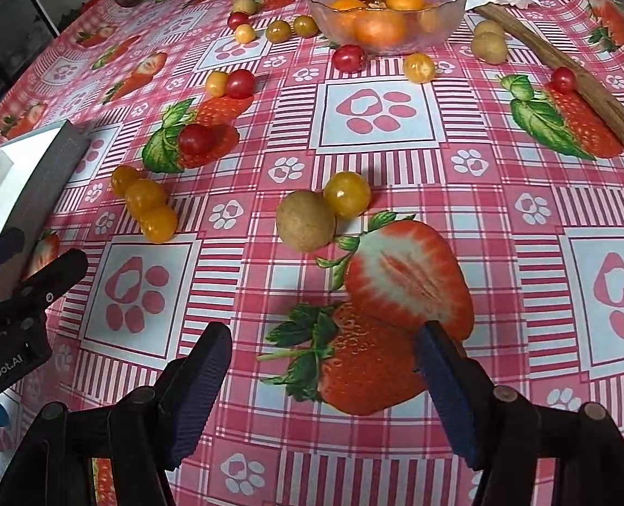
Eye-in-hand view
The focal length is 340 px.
- How far away does the surface at column 121, row 87 sit from the point where this was shot? I need it in centimetres.
- 30cm.
- How far away does the surface at column 356, row 321 sit from the point where this was shot? I need it in centimetres.
- 13cm.
- How far away does the surface at column 165, row 124 sit from the point where this was shot? I need it in centimetres.
- 23cm.
